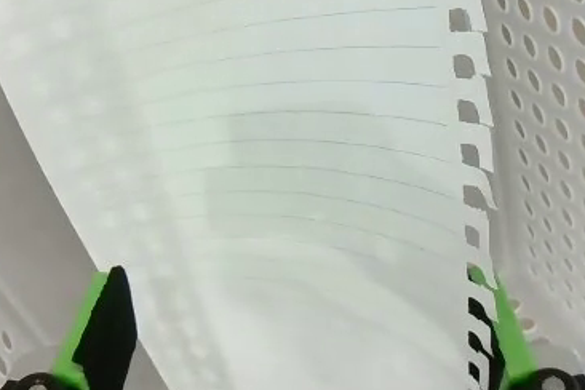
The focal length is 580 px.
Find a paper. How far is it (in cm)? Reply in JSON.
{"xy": [214, 10], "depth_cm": 15.2}
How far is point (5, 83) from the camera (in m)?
0.15
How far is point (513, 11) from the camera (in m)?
0.17
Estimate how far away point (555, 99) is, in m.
0.16
